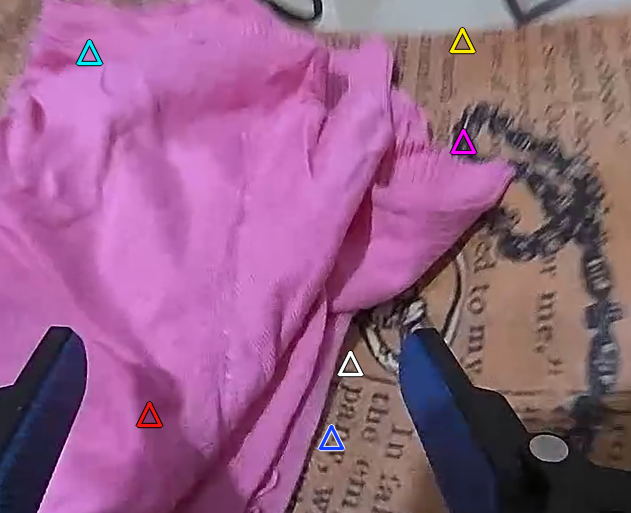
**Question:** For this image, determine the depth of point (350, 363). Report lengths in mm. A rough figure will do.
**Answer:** 171

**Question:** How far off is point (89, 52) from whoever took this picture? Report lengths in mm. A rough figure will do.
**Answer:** 220

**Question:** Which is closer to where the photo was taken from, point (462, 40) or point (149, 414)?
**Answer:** point (149, 414)

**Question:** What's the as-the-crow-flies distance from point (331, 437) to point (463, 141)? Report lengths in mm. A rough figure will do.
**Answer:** 117

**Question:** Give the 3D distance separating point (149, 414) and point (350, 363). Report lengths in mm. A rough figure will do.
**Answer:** 65

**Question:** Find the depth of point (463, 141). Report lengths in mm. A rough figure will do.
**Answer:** 201

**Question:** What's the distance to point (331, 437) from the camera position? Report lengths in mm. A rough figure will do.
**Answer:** 157

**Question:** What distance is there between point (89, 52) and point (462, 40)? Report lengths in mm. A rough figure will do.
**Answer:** 168

